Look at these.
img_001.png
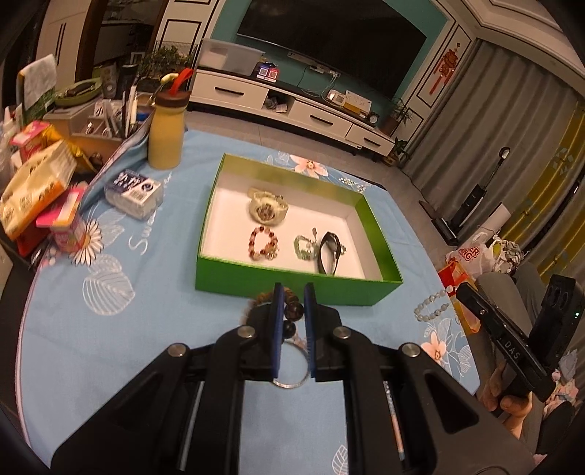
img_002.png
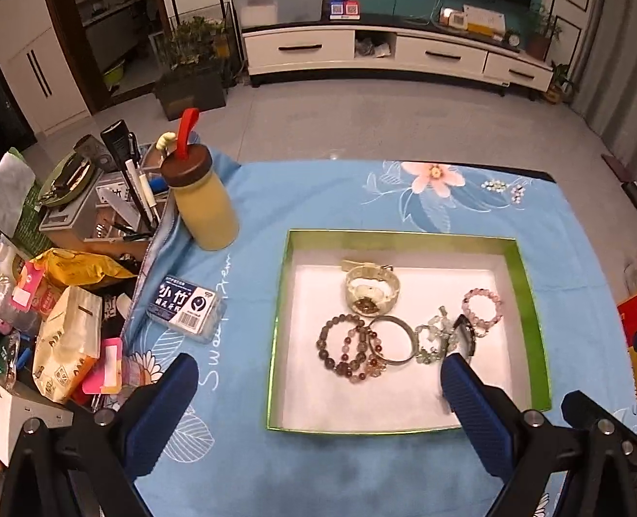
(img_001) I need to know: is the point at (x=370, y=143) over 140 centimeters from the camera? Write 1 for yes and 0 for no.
1

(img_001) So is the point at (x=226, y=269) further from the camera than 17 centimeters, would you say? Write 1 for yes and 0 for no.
1

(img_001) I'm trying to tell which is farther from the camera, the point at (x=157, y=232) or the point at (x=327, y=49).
The point at (x=327, y=49)

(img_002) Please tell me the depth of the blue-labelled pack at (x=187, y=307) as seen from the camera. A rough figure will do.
Approximately 32 centimeters

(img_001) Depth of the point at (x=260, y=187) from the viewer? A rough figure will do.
Approximately 39 centimeters

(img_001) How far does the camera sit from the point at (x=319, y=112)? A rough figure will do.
Approximately 176 centimeters

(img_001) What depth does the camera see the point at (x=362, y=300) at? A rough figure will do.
Approximately 31 centimeters

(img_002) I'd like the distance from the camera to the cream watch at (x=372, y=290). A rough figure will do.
Approximately 31 centimeters

